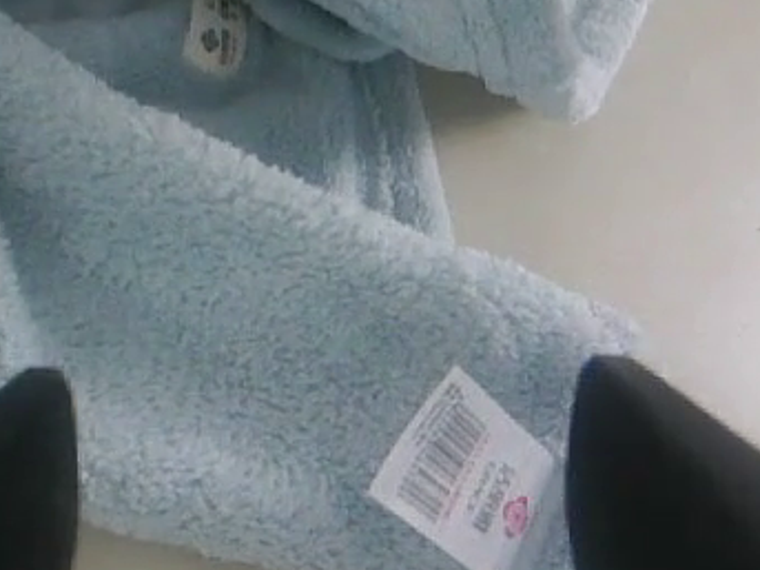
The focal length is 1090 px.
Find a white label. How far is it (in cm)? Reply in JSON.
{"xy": [466, 475], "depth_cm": 22.0}
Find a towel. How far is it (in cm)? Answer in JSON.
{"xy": [60, 143], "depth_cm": 21.5}
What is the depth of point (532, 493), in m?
0.232
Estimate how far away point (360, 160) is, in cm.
27.6
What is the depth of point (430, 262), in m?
0.233
